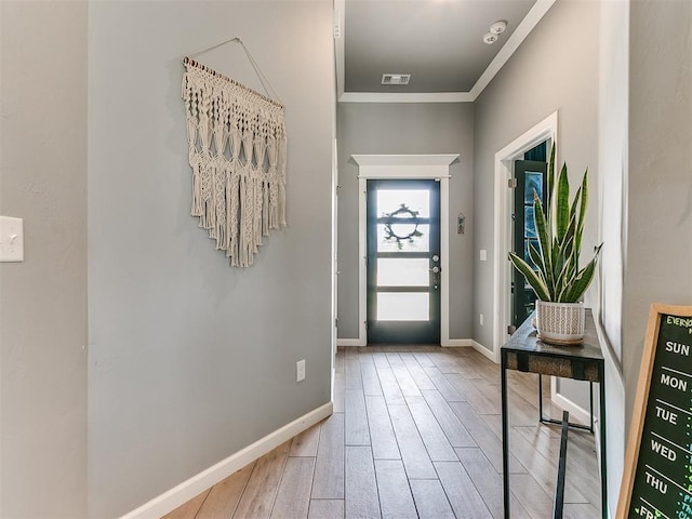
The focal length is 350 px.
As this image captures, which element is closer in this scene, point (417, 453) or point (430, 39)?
point (417, 453)

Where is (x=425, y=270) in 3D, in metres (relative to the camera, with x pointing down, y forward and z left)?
(0.14, 4.18, -0.95)

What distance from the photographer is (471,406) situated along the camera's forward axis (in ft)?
8.13

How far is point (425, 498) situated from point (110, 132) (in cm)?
195

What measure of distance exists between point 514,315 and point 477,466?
205 centimetres

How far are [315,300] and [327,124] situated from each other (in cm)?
114

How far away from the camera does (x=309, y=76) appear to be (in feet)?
7.14

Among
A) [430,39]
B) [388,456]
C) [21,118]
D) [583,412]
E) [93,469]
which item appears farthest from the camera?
[430,39]

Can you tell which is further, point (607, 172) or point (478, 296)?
point (478, 296)

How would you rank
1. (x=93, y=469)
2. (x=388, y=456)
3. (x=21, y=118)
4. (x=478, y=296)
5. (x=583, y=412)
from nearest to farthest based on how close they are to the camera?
(x=21, y=118), (x=93, y=469), (x=388, y=456), (x=583, y=412), (x=478, y=296)

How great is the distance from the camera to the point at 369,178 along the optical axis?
4148mm

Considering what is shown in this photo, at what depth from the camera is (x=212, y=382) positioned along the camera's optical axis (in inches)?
64.4

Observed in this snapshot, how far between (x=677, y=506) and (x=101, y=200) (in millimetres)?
1829

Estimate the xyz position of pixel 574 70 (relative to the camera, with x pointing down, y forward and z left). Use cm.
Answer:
(-123, 229, -149)

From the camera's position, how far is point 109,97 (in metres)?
1.30

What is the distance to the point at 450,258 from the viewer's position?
413cm

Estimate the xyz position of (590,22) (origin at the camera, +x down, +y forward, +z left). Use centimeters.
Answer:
(-144, 213, -149)

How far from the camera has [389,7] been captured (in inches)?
106

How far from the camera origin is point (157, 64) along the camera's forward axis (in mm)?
1418

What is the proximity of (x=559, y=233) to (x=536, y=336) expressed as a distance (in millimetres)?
418

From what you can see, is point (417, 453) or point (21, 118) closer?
point (21, 118)

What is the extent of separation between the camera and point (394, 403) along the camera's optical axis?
2518 mm

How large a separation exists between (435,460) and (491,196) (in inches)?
106
